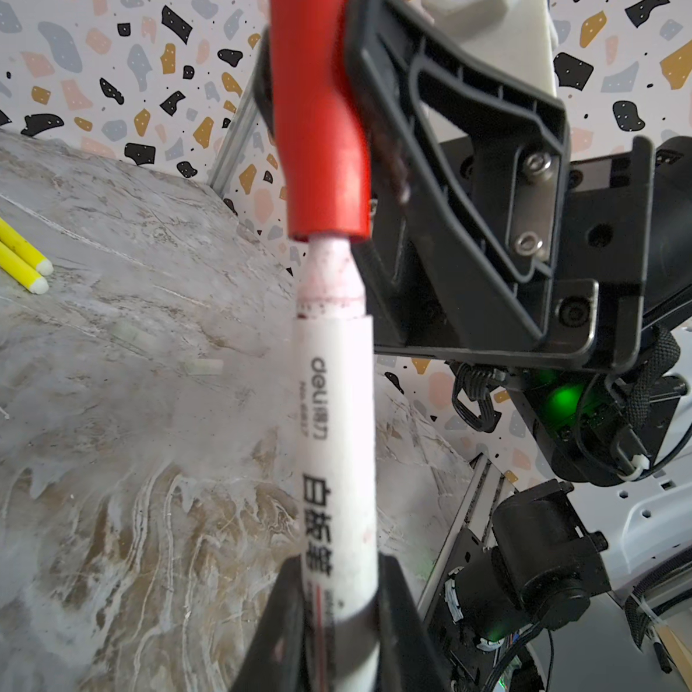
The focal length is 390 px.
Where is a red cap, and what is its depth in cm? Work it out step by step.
Position in the image: (326, 144)
Edges: (274, 121), (355, 111)
Apparent span = sqrt((355 - 274)^2 + (121 - 111)^2) = 82 px
True span: about 1.4 cm
Distance = focal length * true span / apparent span = 390 * 1.4 / 82 = 6.7 cm
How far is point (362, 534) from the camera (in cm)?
6.8
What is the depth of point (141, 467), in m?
0.299
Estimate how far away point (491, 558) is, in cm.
36.8
